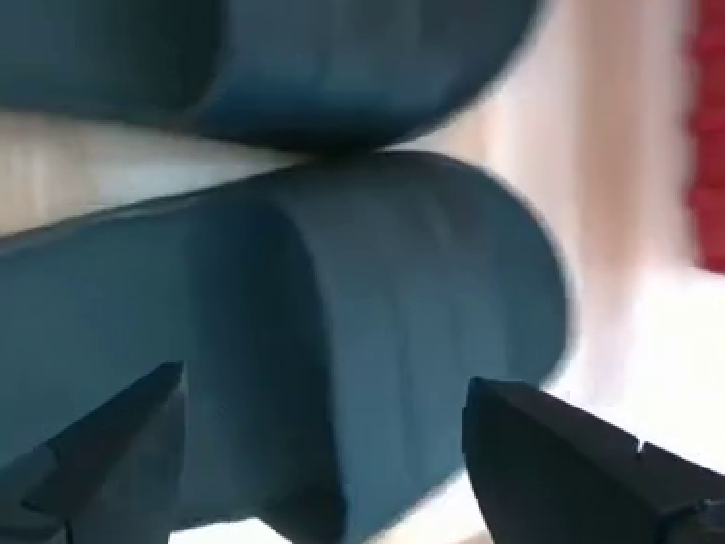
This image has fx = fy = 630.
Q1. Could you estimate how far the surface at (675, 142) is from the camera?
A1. approximately 29.7 cm

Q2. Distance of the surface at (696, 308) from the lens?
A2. approximately 31.9 cm

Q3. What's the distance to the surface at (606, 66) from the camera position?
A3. approximately 26.9 cm

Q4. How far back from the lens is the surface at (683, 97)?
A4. approximately 29.6 cm

